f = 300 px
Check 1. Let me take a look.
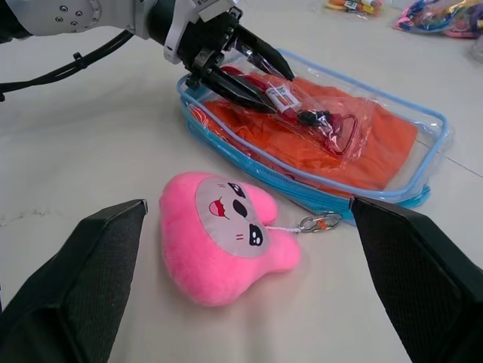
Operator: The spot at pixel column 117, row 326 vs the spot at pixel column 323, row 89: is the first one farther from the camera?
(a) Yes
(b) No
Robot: b
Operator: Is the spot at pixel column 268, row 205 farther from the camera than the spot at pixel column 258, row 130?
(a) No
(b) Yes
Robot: a
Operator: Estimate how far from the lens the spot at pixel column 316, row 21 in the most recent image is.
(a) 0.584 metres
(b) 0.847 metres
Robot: a
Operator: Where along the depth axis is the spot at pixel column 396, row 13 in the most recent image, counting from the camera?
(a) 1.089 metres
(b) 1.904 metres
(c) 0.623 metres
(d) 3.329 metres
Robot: c
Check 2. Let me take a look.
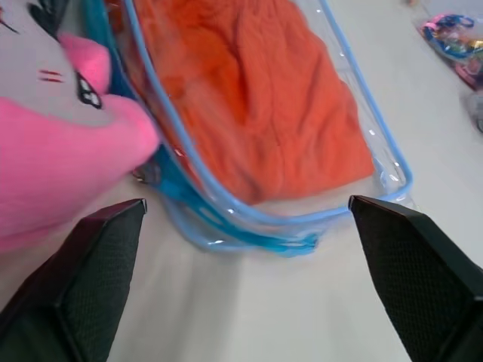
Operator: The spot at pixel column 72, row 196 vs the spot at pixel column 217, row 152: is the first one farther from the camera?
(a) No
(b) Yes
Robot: a
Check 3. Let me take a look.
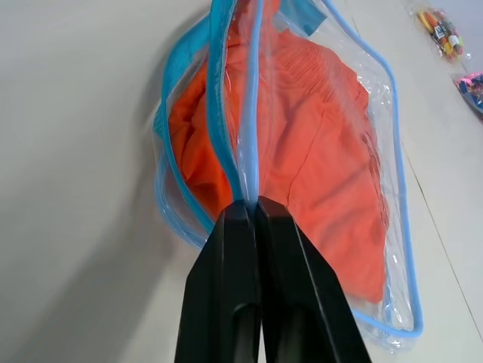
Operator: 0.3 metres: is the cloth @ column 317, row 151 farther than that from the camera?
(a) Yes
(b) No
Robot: b
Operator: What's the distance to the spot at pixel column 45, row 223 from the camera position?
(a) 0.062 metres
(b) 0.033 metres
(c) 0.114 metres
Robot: c
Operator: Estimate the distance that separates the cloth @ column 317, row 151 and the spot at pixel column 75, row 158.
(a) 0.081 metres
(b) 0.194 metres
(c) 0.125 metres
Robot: c
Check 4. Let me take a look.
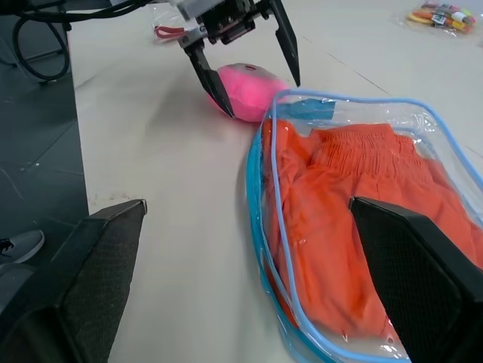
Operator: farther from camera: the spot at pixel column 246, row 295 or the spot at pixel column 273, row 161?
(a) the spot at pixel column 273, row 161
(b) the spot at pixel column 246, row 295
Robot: a
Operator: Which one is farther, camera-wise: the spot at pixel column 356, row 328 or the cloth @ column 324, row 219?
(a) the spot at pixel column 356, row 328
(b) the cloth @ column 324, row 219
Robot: b
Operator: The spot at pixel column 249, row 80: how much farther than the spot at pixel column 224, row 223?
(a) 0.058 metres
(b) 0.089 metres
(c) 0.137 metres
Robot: a
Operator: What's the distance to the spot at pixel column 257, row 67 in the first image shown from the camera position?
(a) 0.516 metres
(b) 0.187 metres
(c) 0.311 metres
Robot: c
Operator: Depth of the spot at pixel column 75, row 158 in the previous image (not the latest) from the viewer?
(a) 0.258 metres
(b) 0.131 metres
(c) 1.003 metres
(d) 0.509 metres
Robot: b
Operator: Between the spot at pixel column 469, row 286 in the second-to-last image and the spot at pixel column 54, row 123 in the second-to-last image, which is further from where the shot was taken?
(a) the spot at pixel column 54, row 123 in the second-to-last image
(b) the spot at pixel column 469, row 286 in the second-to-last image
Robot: b
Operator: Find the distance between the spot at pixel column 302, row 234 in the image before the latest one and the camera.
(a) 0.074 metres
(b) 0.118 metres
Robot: a
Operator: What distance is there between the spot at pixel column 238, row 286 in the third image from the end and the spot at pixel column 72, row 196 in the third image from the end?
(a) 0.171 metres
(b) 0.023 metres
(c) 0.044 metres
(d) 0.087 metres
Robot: d
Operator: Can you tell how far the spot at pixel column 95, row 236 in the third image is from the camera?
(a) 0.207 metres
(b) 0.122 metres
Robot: b
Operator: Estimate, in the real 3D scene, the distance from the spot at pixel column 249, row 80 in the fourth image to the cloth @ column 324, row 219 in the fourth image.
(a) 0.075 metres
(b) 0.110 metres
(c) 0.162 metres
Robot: c
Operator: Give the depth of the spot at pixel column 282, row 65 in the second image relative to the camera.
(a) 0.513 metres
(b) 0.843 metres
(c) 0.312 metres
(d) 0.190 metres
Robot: d
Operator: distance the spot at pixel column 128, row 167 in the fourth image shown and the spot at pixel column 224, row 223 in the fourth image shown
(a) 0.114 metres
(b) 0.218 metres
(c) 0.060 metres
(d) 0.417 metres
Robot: a
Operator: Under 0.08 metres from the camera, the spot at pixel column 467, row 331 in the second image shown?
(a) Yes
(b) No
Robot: a
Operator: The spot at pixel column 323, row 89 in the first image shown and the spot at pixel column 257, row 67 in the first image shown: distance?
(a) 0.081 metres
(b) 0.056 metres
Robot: a
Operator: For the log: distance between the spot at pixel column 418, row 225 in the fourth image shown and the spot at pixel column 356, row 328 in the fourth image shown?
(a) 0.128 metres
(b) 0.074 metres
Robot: a
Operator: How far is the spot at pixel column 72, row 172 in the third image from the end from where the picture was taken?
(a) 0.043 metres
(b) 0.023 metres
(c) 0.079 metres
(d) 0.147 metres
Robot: c
